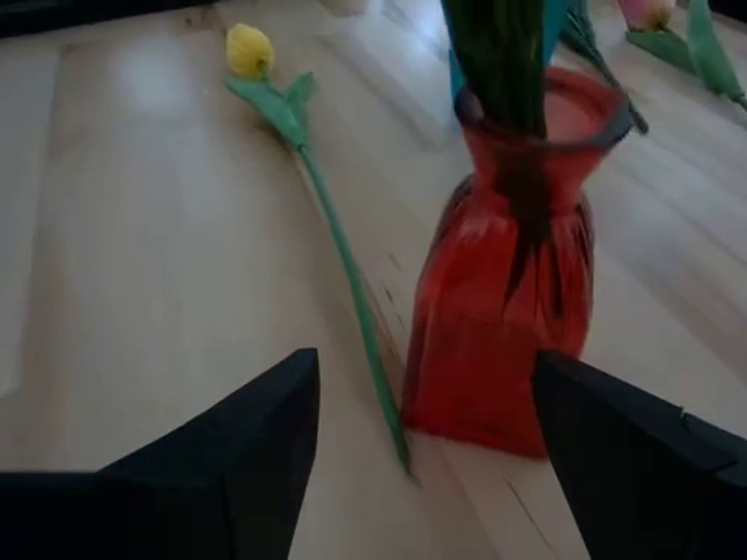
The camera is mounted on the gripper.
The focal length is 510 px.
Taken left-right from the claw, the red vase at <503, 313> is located 1.9 centimetres right.
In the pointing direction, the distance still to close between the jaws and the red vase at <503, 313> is 2.2 centimetres.
